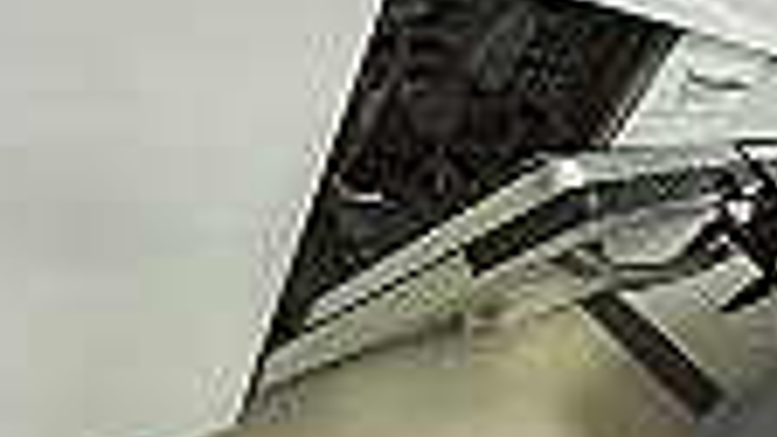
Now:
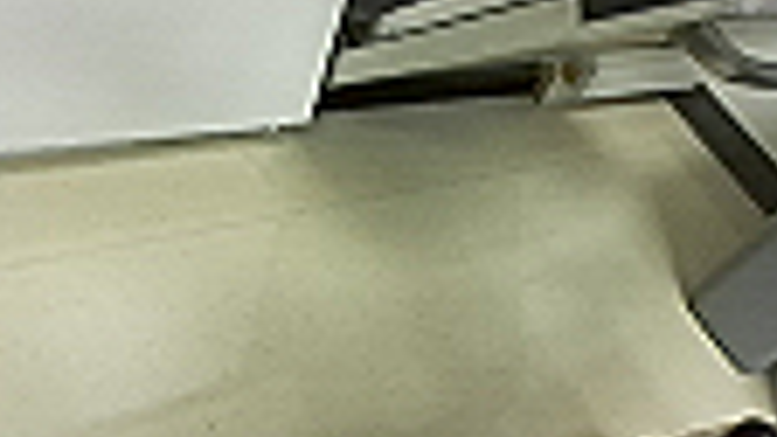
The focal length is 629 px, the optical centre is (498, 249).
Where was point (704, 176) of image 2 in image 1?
[627, 376]
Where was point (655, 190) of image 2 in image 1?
[584, 401]
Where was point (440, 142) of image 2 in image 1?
[369, 401]
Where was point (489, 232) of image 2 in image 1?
out of view
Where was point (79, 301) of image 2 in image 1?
out of view
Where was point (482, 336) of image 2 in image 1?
out of view
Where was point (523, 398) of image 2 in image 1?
out of view
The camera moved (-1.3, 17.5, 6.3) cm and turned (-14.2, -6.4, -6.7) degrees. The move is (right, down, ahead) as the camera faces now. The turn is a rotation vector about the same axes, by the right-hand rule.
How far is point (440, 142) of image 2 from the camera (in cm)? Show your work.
In image 1: (369, 401)
Lens distortion: small
With the camera's turn undone = (369, 401) rotated by (14.2, 6.4, 6.7) degrees = (436, 230)
Parallax in y = 230 - 142 = 88 px
Pixels from centre = 230 - 249 = -19 px
Depth = (focal length * move down - pixels from centre * move ahead) / parallax = (629 * 17.5 - (-19) * 6.3) / 88 = (11007.5 - (-119.7)) / 88 = 11127.2 / 88 = 126.4 cm
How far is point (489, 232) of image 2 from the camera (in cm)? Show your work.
In image 1: out of view, so can't triangulate
Depth by eye: about 120.8 cm
